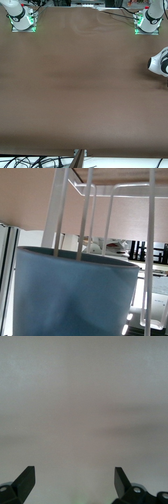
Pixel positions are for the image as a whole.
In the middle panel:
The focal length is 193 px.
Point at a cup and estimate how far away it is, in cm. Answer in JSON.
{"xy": [68, 314], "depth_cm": 9.0}
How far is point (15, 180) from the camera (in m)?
0.261
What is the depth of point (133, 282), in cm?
10.3
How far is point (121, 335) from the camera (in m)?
0.113
